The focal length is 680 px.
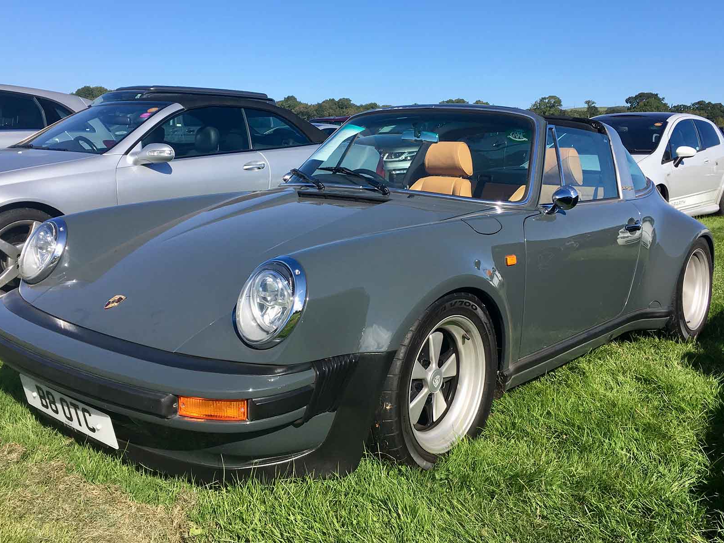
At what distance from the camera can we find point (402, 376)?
2.34 meters

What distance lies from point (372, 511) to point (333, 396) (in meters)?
0.39

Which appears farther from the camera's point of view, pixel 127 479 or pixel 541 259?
pixel 541 259

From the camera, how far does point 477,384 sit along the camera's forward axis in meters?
2.77

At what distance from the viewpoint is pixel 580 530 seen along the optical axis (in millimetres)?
2181

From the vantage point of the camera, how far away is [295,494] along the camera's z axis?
2.25m

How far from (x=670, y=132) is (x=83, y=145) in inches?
270

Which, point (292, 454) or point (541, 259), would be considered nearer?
point (292, 454)

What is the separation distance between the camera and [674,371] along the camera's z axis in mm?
3563

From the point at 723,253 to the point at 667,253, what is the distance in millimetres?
3438

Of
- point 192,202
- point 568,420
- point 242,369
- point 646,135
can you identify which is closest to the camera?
point 242,369

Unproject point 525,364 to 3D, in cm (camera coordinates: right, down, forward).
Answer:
(71, 41, 300)

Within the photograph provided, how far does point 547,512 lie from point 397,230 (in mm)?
1129

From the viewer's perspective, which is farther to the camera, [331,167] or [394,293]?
[331,167]

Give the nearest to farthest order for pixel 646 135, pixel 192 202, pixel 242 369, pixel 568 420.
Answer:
pixel 242 369, pixel 568 420, pixel 192 202, pixel 646 135

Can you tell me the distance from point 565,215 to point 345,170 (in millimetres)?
1125

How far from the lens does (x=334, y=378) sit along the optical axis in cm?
219

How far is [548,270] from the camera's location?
121 inches

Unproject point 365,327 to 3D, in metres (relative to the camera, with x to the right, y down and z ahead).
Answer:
(0.01, 0.18, 2.26)

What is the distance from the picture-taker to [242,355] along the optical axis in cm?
215

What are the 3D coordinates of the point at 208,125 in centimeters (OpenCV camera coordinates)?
(-134, -128, 592)

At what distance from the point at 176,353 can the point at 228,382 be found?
258 mm

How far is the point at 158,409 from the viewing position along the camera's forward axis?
206cm
